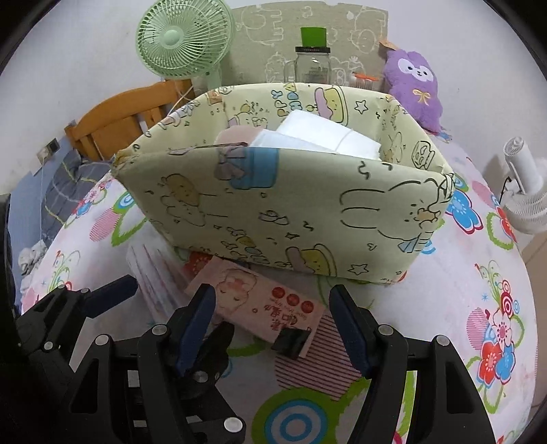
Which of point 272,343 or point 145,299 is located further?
point 145,299

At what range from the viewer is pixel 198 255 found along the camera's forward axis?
173 millimetres

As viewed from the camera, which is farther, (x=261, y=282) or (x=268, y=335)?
(x=261, y=282)

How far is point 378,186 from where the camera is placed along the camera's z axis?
73 millimetres

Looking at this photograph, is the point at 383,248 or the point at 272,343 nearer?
the point at 383,248

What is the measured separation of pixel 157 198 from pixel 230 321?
0.307 feet

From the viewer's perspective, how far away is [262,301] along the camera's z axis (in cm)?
13.8

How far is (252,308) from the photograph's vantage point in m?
0.135

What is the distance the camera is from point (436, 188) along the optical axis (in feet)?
0.214

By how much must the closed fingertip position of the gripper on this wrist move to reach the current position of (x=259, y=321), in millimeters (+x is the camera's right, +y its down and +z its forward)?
(-9, 21, 1)

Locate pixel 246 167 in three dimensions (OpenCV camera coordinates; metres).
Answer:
(-0.011, -0.027, 0.083)

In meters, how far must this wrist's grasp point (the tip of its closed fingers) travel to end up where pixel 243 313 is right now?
0.027

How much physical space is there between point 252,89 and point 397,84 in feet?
1.161

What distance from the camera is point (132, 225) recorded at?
0.677 feet

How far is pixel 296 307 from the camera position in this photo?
13.4 centimetres

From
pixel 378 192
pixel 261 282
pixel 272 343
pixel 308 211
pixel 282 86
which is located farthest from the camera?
pixel 282 86

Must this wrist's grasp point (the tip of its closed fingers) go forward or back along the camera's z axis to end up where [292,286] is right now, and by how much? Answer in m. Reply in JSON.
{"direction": "forward", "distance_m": 0.019}

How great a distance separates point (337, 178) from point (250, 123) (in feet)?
0.576

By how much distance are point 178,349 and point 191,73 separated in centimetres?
46.2

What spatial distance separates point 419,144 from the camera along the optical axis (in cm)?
9.3

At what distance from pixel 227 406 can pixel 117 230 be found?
0.756 feet

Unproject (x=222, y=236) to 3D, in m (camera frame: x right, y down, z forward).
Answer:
(-0.031, 0.002, 0.132)

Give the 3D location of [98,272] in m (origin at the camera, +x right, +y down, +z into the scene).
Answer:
(-0.188, 0.041, 0.169)

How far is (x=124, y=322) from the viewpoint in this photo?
13.5 centimetres

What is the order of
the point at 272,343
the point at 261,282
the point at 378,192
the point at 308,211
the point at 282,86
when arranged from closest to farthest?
the point at 378,192
the point at 308,211
the point at 272,343
the point at 261,282
the point at 282,86

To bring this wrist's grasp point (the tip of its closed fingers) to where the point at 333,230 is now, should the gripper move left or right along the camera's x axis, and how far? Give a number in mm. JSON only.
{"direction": "right", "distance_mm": 30}

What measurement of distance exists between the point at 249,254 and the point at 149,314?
0.098 metres
